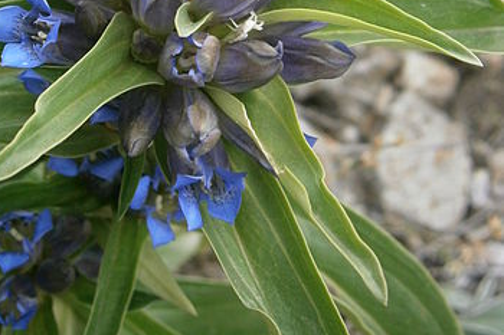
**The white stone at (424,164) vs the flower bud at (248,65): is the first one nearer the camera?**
No

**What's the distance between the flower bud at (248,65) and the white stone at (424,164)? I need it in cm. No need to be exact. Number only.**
27

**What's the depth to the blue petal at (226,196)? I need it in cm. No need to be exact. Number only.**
32

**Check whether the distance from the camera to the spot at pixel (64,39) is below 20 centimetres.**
No

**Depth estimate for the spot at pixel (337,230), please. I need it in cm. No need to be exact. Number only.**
31

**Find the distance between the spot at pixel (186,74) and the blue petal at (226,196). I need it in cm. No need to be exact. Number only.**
3

